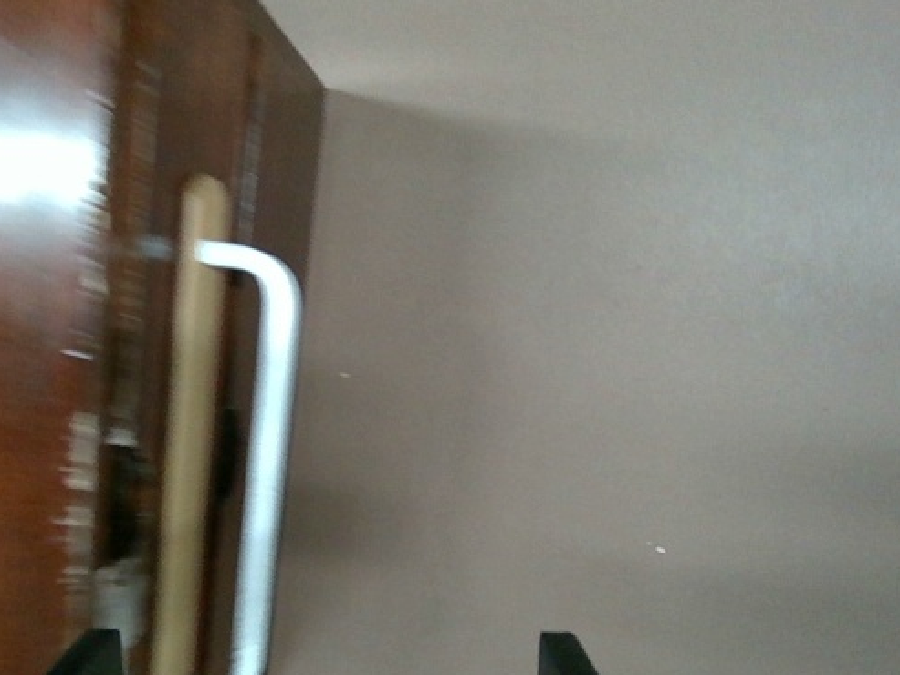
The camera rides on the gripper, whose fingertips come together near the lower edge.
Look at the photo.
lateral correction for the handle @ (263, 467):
Left.
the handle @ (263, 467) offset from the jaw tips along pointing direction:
2.9 in.
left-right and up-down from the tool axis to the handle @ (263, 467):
1.0 in to the left, then 1.3 in up.
